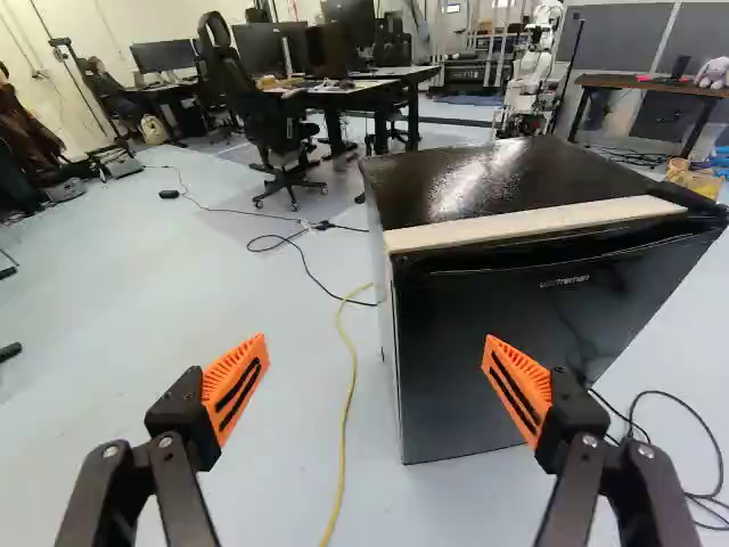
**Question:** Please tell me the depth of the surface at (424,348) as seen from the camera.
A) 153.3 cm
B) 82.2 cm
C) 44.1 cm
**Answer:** C

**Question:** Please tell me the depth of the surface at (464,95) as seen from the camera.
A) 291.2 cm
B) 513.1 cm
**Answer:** B

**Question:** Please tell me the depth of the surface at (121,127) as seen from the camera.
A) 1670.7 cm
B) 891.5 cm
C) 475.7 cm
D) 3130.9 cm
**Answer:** C

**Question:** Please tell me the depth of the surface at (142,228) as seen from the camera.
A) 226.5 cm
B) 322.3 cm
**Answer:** A

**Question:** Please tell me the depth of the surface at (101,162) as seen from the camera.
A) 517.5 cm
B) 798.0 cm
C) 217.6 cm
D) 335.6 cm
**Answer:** D

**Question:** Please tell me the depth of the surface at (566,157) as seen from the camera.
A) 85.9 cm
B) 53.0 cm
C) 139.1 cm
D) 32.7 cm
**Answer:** B

